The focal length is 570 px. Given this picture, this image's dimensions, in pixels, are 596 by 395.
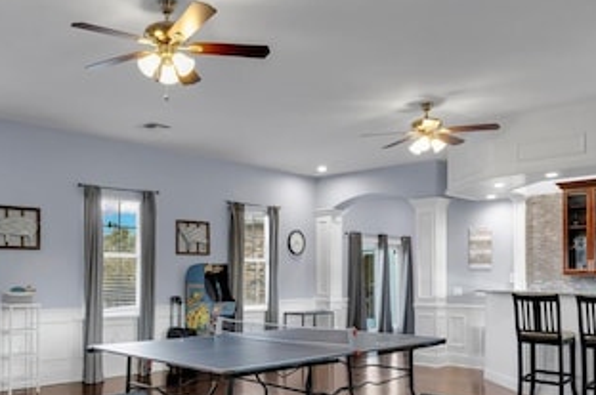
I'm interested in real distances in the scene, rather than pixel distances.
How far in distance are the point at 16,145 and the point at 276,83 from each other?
2966 millimetres

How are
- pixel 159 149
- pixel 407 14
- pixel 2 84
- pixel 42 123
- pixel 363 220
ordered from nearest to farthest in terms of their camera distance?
pixel 407 14 → pixel 2 84 → pixel 42 123 → pixel 159 149 → pixel 363 220

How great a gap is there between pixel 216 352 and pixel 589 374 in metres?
4.06

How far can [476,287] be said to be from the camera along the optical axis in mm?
8928

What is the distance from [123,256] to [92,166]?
1190mm

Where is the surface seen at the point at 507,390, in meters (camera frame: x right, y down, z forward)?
(2.22, 2.11, 6.42)

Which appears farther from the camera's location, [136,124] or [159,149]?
[159,149]

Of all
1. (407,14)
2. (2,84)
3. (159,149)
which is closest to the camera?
(407,14)

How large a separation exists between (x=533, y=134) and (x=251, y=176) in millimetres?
3823

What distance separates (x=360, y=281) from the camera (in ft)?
31.0

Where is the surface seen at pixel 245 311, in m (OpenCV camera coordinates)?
(-0.80, 1.71, 8.38)

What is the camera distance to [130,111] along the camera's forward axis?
5.76 meters

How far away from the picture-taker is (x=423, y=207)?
28.4 feet

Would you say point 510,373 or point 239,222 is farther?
point 239,222

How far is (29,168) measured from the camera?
6001 millimetres

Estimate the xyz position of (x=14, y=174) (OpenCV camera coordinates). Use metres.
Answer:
(-3.06, -0.26, 5.86)

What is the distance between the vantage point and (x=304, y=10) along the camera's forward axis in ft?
12.5

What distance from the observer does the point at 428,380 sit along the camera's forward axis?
7.04 m

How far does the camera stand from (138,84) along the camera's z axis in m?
5.01

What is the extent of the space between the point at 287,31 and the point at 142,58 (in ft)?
3.41

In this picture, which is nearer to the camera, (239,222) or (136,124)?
(136,124)

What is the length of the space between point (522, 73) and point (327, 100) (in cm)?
159

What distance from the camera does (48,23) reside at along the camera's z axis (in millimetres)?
3738
